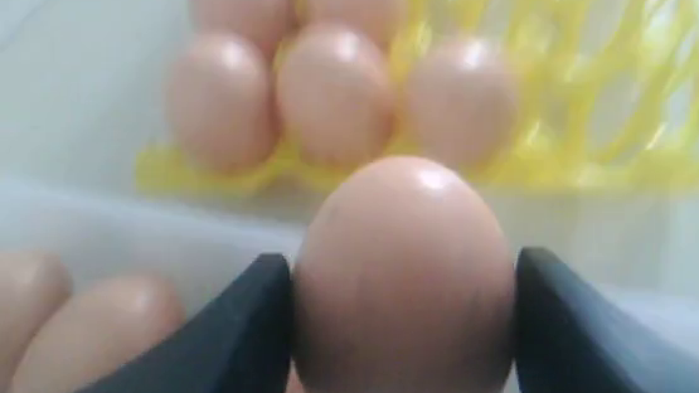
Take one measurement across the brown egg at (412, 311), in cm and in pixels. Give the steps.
Physical span: about 4.0 cm
Opposite edges: (295, 311), (511, 311)
Apparent span = 511 - 295 = 216 px
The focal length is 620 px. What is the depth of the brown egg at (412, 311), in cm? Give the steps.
Depth = focal length * physical span / apparent span = 620 * 4.0 / 216 = 11.5 cm
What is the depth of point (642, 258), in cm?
25.3
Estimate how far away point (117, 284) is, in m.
0.209
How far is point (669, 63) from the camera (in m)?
0.275
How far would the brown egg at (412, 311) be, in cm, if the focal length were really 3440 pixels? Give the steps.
Depth = focal length * physical span / apparent span = 3440 * 4.0 / 216 = 63.7 cm
